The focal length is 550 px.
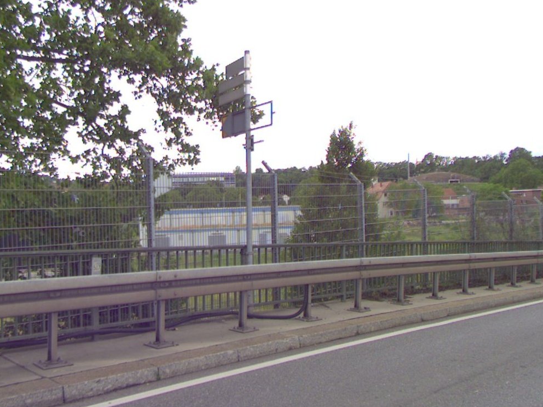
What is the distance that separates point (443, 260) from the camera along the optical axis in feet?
35.9

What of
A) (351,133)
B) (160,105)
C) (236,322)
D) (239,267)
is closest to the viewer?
(239,267)

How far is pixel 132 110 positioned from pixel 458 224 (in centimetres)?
854

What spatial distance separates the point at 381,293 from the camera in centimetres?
1036

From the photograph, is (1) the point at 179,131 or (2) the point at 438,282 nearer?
(1) the point at 179,131

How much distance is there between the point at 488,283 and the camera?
1366cm

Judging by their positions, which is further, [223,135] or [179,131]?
[179,131]

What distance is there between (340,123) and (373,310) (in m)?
7.02

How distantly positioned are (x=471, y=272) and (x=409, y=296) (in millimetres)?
2116

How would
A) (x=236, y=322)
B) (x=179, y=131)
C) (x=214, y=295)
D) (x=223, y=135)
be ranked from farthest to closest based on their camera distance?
(x=236, y=322) → (x=179, y=131) → (x=223, y=135) → (x=214, y=295)

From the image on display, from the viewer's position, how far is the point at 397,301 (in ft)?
32.2

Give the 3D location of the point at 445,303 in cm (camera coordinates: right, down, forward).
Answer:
(290, 165, 996)

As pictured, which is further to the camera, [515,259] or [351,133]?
[351,133]

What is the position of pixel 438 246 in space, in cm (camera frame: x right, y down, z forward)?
(357, 90, 1277)

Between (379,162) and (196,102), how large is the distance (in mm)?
6237

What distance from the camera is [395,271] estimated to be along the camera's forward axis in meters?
9.52

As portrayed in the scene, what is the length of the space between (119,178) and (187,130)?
2.93 meters

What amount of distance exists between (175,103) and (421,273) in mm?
6081

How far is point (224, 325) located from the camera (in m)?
28.3

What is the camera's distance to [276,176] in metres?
8.88

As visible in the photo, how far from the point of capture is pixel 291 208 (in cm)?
912

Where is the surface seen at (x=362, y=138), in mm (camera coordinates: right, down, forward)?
(2230, -1582, 14587)

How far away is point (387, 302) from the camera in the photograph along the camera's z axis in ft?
31.5
